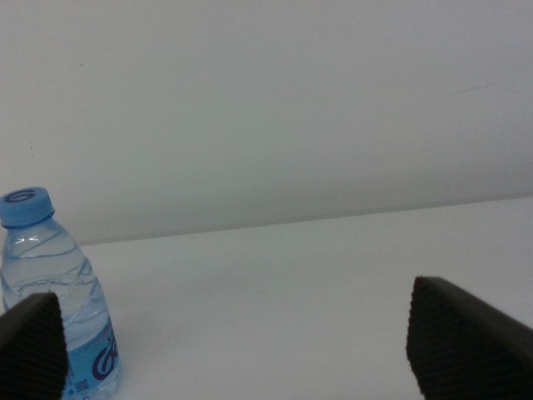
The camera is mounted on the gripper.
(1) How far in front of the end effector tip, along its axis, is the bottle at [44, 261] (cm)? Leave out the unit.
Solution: 19.0
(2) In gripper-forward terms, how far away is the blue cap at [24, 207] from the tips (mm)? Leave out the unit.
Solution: 202
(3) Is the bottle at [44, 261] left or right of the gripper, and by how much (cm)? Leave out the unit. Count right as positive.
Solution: -11.8
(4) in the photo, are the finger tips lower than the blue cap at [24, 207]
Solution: yes
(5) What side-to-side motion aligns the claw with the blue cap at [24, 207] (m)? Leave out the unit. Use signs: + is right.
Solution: -0.131
